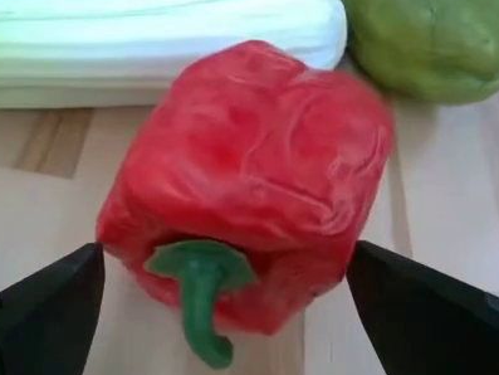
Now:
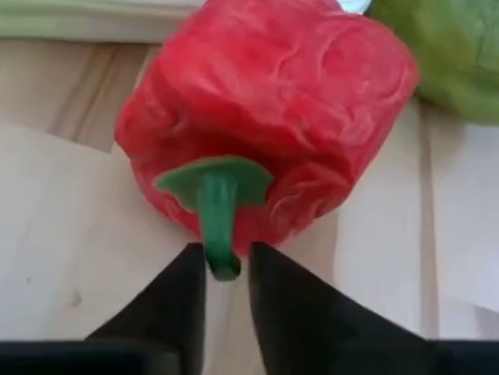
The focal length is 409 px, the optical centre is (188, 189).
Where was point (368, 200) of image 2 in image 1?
hidden
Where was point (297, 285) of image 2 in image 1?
on the gripper
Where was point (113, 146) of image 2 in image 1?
[79, 175]
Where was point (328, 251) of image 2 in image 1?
hidden
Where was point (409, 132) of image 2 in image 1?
hidden
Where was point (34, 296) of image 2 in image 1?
hidden
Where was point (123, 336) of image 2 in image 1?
on the gripper
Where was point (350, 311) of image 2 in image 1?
on the gripper
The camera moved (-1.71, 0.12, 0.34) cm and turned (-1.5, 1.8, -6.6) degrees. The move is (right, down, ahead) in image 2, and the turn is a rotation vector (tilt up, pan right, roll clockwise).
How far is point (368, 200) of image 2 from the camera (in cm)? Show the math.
Match in image 1: hidden, so can't triangulate
Estimated depth ≈ 16.5 cm
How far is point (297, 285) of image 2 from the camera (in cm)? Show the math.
Match in image 1: it moves with the camera, so can't triangulate
Estimated depth ≈ 7.8 cm
